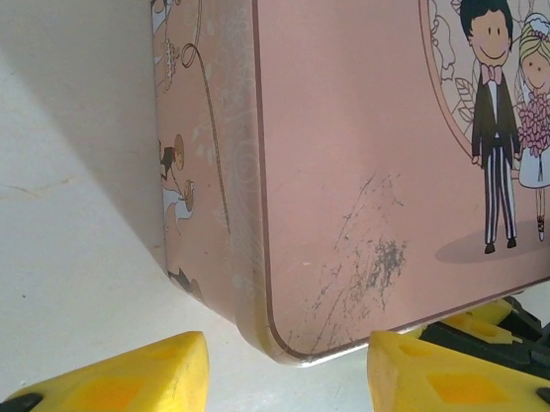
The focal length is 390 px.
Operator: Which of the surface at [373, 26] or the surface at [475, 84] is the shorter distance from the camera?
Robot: I'd say the surface at [373, 26].
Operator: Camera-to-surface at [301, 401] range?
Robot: Roughly 7.9 inches from the viewpoint.
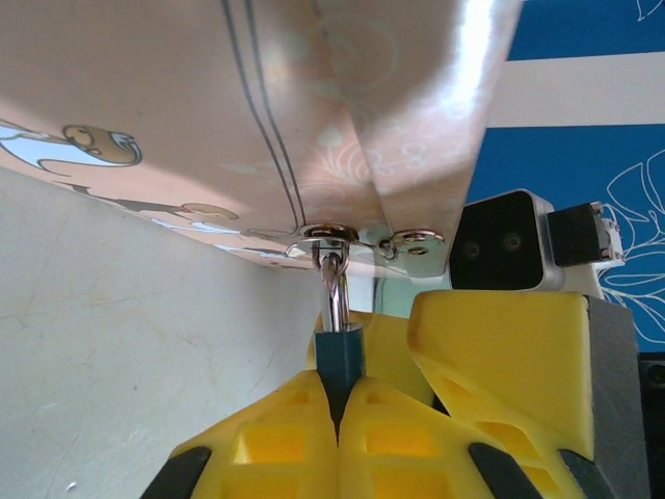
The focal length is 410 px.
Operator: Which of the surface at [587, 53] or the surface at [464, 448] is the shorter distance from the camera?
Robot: I'd say the surface at [464, 448].
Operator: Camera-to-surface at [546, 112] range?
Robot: Roughly 26.4 inches from the viewpoint.
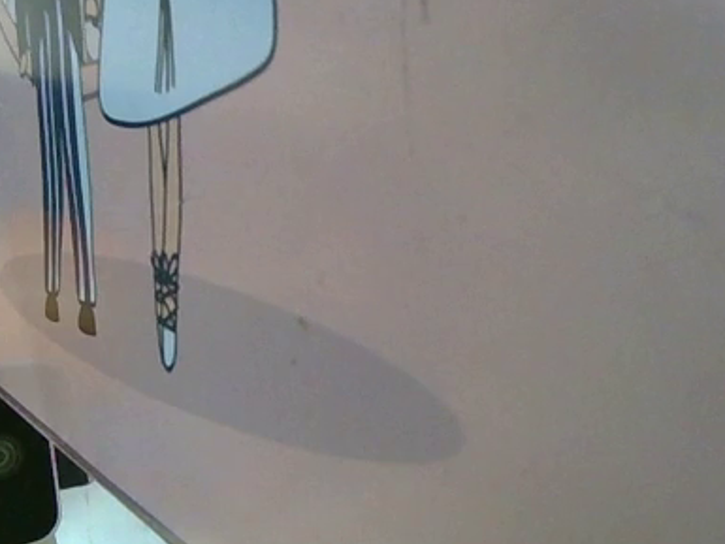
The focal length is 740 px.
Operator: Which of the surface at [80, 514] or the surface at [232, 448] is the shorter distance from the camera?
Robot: I'd say the surface at [232, 448].
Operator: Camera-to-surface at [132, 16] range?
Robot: Roughly 2.7 inches from the viewpoint.
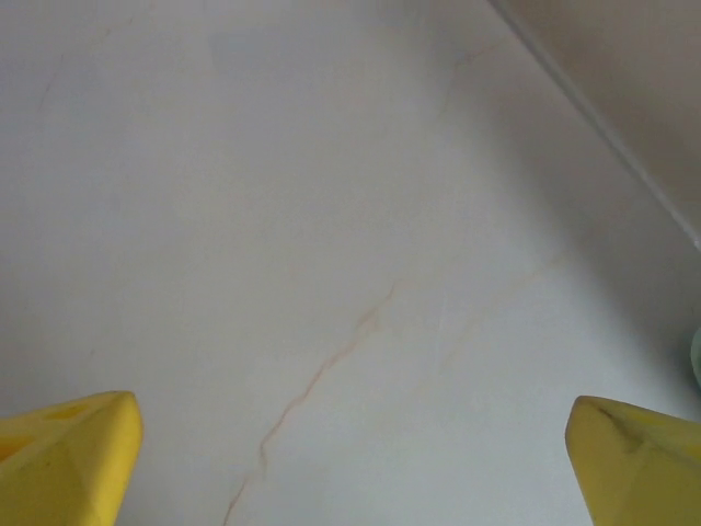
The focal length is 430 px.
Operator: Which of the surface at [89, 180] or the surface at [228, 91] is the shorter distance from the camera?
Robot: I'd say the surface at [89, 180].
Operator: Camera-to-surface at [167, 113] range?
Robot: Roughly 10.7 inches from the viewpoint.
